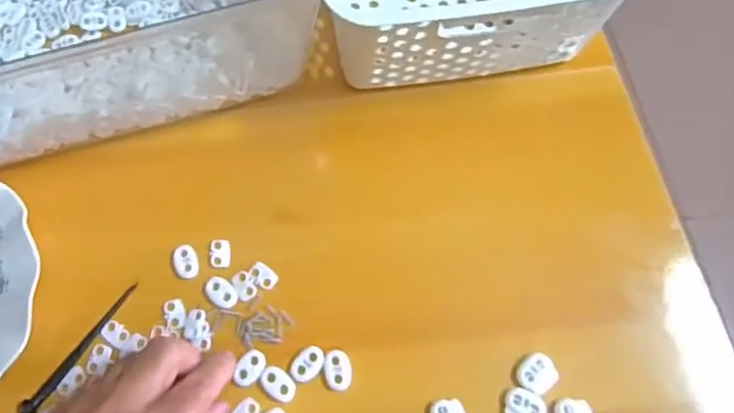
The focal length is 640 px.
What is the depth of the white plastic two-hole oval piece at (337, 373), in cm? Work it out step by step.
Endpoints: (337, 349), (337, 392)
Real size ~ 2.6 cm
Size in the image = 392 - 349 = 43 px
Distance from the camera = focal length * real size / size in the image = 640 * 2.6 / 43 = 38.7 cm
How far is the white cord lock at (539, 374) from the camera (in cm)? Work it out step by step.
Endpoints: (519, 362), (556, 385)
Real size ~ 2.6 cm
Size in the image = sqrt((556 - 519)**2 + (385 - 362)**2) = 44 px
Distance from the camera = focal length * real size / size in the image = 640 * 2.6 / 44 = 37.8 cm
